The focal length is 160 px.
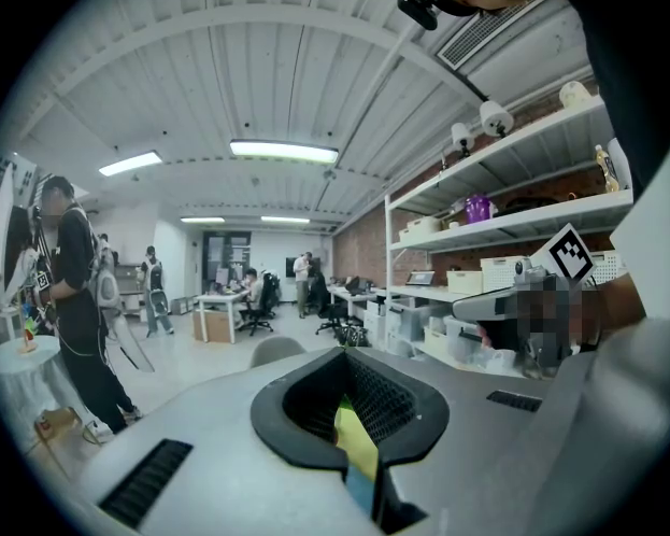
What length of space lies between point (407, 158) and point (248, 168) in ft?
8.467

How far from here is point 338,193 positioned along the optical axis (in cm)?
350.8

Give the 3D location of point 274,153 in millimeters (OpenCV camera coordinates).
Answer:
(-701, -1318, 1604)

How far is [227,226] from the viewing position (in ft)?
16.890

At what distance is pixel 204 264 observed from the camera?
518.2 centimetres

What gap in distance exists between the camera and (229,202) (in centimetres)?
374.4

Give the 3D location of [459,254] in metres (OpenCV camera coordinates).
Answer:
(1.314, -0.143, 1.466)

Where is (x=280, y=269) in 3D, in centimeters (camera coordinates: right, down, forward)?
(-197.1, 5.7, 573.0)

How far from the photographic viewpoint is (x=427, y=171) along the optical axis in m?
1.886

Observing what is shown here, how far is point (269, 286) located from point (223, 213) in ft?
9.251

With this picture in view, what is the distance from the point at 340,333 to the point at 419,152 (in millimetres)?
2985

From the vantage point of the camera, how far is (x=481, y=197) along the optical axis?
742 mm

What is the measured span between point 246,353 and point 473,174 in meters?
3.265

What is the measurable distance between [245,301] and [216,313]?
59.2 centimetres

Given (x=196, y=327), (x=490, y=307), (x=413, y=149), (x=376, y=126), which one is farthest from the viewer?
(x=196, y=327)

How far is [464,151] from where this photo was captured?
0.835m

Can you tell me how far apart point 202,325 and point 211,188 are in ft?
9.140

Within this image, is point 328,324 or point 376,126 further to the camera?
point 328,324

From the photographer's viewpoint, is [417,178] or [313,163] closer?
[417,178]

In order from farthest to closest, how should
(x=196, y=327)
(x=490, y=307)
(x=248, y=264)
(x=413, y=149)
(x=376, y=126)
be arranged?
(x=248, y=264)
(x=196, y=327)
(x=413, y=149)
(x=376, y=126)
(x=490, y=307)

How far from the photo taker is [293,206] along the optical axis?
423.5 cm

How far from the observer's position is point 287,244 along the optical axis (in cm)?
578.0

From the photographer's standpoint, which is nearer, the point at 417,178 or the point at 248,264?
the point at 417,178
